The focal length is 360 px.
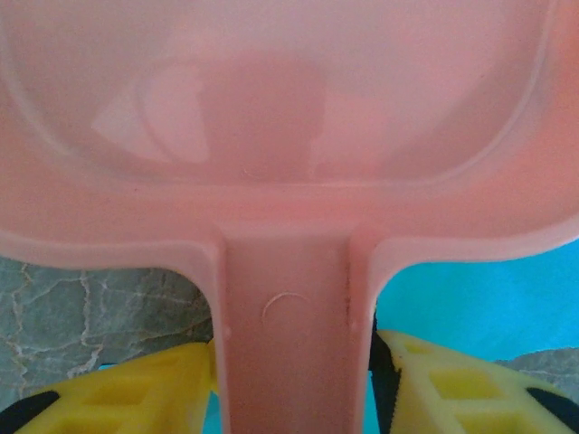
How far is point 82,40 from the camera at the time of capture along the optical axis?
76 millimetres

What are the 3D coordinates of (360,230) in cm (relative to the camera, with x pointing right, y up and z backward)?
(1.3, -0.2, -6.1)

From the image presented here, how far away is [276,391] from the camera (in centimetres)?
7.0

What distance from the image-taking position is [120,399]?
0.214 feet

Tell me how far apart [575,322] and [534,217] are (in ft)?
0.200

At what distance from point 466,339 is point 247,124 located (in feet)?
0.277

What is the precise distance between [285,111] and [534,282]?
3.23 inches

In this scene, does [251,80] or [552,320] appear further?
[552,320]

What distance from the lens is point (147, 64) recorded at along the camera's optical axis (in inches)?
3.09

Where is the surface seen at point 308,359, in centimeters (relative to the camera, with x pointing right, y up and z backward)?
(0.5, -2.7, -6.8)

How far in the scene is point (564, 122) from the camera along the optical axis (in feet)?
0.282

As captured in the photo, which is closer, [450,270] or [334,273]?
[334,273]

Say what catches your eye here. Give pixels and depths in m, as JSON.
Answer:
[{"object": "dustpan", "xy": [289, 136], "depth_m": 0.084}]

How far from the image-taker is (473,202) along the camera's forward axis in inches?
2.98

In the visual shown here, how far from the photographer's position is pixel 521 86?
8.5cm

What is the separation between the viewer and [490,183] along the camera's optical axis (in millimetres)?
86

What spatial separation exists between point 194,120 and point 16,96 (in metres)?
0.039
